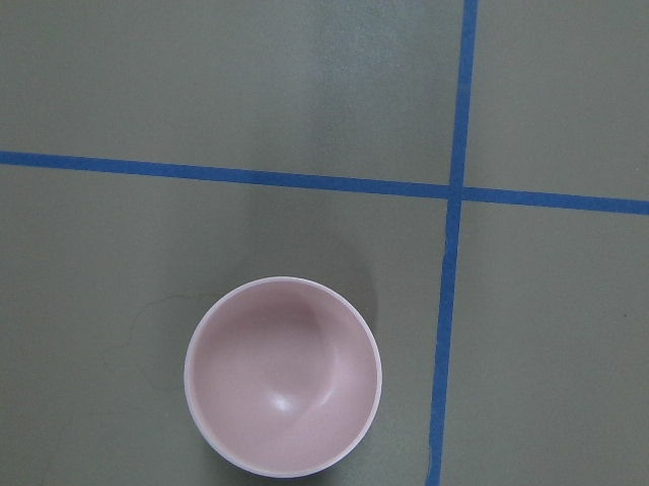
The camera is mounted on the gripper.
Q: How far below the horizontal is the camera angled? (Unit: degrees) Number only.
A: 87
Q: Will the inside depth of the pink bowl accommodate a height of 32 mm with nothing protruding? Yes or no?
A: Yes
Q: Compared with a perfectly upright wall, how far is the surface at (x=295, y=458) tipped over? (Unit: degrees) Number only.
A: 10
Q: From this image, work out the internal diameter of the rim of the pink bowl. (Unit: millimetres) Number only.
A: 115
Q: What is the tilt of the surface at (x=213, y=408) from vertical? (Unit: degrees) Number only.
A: 17
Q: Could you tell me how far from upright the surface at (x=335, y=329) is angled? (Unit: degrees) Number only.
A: 31
